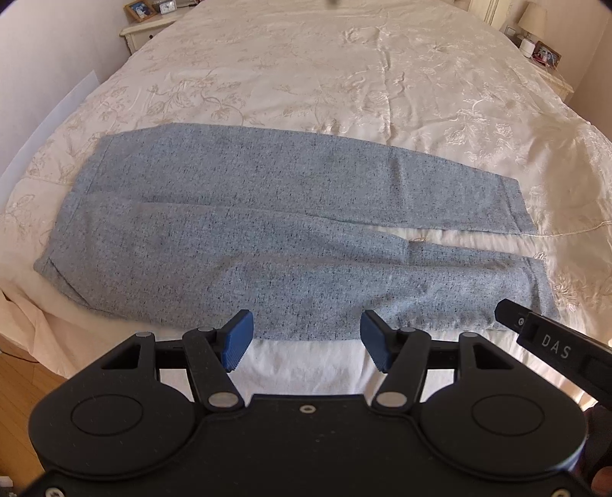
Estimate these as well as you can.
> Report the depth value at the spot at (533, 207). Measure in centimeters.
44.0
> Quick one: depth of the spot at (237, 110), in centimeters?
50.7
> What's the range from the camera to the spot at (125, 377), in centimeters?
6.0
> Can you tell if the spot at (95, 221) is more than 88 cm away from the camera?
No.
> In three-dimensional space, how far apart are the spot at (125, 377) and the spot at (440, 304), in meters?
0.372
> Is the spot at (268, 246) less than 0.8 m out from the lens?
Yes.
